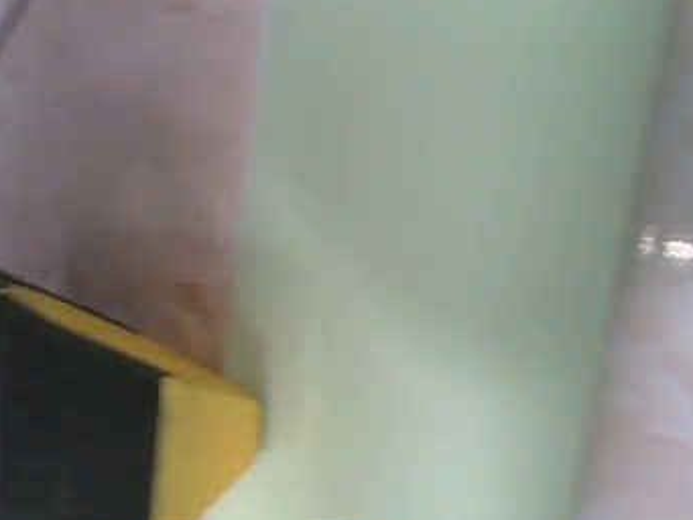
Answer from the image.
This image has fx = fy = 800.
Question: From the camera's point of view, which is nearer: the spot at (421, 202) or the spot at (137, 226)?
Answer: The spot at (421, 202).

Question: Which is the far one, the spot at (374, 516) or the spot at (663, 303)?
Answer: The spot at (374, 516).

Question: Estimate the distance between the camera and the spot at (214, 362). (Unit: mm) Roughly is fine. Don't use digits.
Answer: One hundred eighty-six millimetres.

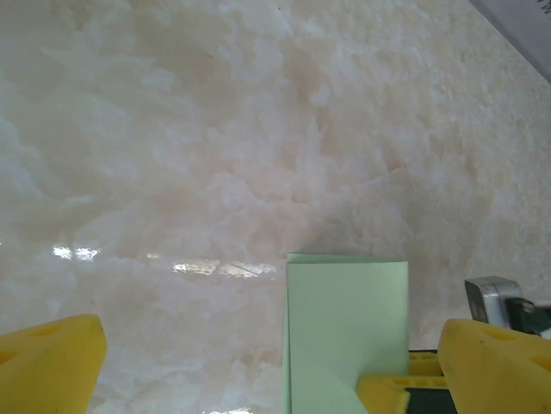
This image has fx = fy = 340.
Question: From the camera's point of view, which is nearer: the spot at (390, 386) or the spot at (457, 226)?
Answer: The spot at (390, 386).

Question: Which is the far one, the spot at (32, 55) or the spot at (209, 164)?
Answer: The spot at (209, 164).

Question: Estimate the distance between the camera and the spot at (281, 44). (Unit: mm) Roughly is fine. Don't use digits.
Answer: Two hundred sixty millimetres.

